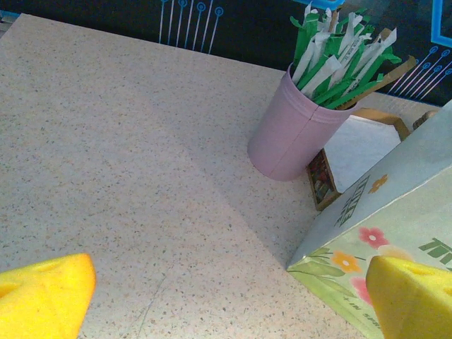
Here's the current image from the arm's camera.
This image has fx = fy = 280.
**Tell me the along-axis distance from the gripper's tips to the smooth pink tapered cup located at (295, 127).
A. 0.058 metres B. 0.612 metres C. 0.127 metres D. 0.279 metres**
D.

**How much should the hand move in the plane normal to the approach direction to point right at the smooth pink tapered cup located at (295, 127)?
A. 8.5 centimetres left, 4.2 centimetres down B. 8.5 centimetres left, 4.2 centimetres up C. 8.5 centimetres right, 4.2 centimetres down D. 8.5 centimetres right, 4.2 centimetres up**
C.

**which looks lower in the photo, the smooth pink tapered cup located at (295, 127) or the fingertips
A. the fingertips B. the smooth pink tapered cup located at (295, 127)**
A.

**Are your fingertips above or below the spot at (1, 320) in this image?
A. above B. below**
A.

